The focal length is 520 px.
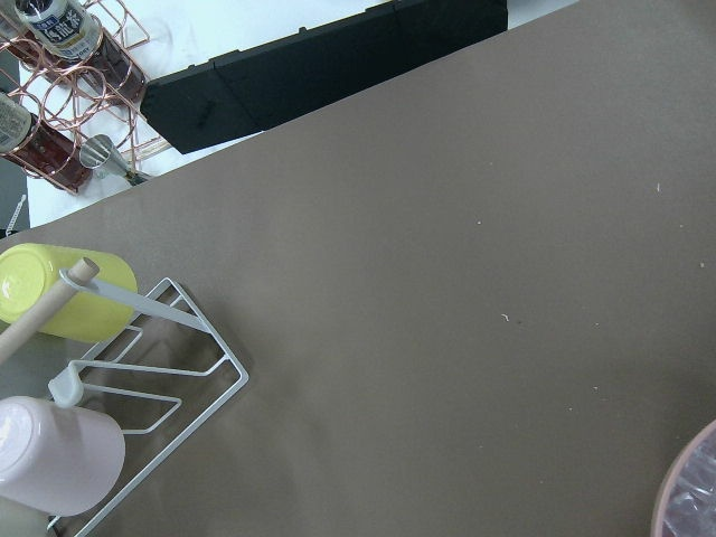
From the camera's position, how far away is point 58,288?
325 mm

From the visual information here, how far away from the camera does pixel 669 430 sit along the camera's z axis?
37.8 cm

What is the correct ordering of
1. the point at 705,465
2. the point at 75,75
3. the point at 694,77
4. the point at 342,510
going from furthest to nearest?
the point at 75,75 > the point at 694,77 > the point at 342,510 > the point at 705,465

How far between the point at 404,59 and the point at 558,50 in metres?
0.15

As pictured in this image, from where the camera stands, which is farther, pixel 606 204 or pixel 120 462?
pixel 606 204

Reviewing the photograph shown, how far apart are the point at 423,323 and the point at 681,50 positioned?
0.33m

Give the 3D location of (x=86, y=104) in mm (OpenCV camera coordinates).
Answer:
(-358, -220, 684)

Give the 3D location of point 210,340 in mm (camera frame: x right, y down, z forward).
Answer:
(-137, 64, 483)

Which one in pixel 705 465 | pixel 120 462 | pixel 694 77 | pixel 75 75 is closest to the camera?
pixel 705 465

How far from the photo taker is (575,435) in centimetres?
39.1

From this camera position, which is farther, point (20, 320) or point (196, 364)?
point (196, 364)

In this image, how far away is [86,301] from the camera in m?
0.38

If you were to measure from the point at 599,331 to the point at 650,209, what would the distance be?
0.365ft

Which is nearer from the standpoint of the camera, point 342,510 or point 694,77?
point 342,510

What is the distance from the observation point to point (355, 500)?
1.362ft

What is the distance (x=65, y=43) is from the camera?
59.2 cm

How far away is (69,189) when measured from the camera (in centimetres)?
67.0

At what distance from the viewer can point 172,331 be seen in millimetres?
494

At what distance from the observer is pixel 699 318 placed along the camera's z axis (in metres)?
0.39

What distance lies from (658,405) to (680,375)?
28 millimetres

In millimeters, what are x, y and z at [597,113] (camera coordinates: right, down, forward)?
(211, -140, 459)

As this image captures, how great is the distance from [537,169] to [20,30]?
2.122 ft

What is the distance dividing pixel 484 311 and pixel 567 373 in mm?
79
